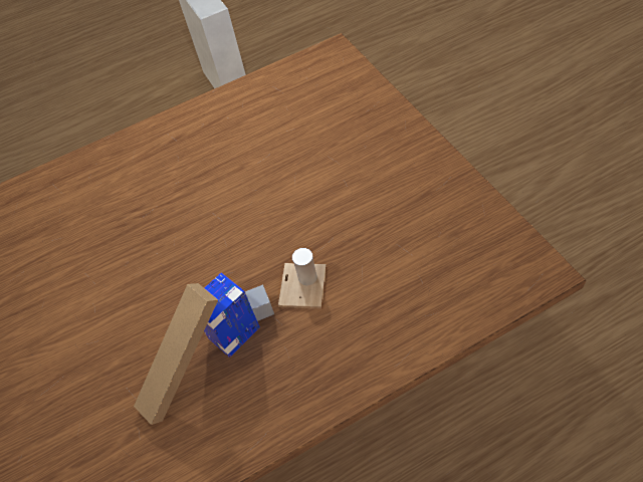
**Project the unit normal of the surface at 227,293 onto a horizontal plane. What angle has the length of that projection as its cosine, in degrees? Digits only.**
90

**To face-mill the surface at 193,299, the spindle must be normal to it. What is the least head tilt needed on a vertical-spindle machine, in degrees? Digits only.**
41

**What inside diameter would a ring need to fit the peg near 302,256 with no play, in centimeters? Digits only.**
3.4

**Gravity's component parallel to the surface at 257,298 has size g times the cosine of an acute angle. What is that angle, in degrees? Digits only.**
90

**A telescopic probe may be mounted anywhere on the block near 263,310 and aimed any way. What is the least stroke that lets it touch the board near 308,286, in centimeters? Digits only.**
1.1

